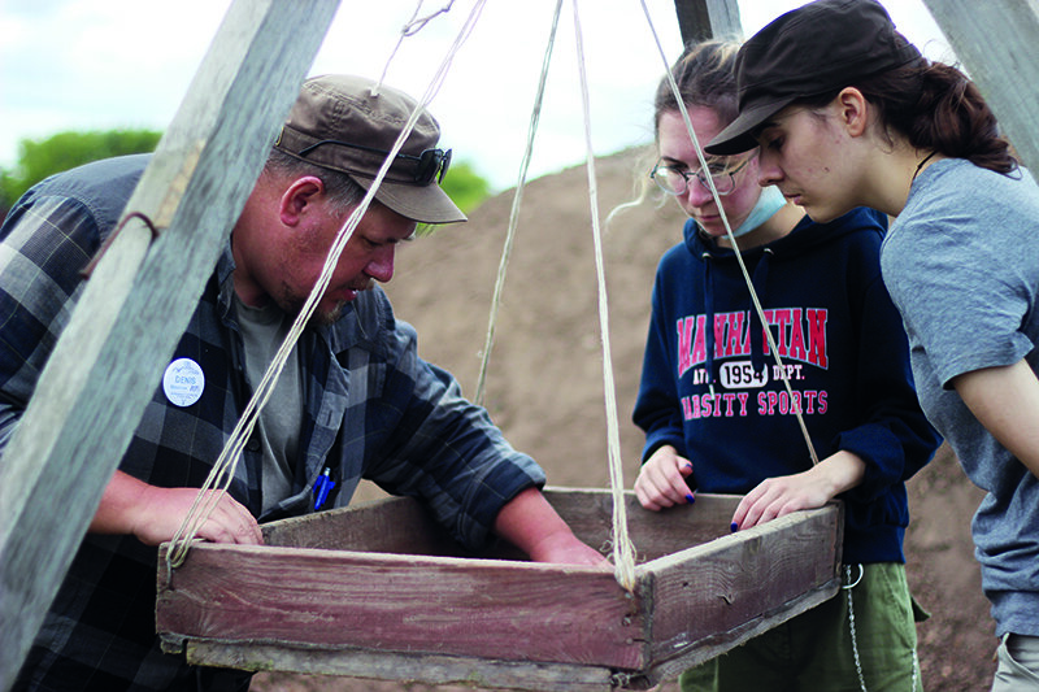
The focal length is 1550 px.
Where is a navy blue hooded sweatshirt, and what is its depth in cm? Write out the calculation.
Pixel: (818, 360)
Opposite edges: (683, 243), (904, 560)
Apparent size = √((904 − 683)² + (560 − 243)²) = 386 px
Real size ≈ 43.7 cm
Depth = focal length × real size ÷ apparent size = 1550 × 43.7 ÷ 386 = 175.5 cm
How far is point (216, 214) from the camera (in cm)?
125.1
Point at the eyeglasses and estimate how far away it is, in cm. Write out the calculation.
Pixel: (418, 164)
Opposite edges: (300, 151), (447, 168)
Apparent size = √((447 − 300)² + (168 − 151)²) = 148 px
Real size ≈ 17.0 cm
Depth = focal length × real size ÷ apparent size = 1550 × 17.0 ÷ 148 = 178.0 cm
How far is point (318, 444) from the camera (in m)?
1.763
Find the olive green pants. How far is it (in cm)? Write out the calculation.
Pixel: (830, 643)
Opposite edges: (682, 690), (926, 614)
Apparent size = √((926 − 682)² + (690 − 614)²) = 256 px
Real size ≈ 28.6 cm
Depth = focal length × real size ÷ apparent size = 1550 × 28.6 ÷ 256 = 173.2 cm
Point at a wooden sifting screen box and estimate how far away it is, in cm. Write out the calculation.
Pixel: (494, 597)
Opposite edges: (156, 613), (837, 582)
Apparent size = √((837 − 156)² + (613 − 582)²) = 682 px
Real size ≈ 61.8 cm
Depth = focal length × real size ÷ apparent size = 1550 × 61.8 ÷ 682 = 140.5 cm
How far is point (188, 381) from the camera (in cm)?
167.6
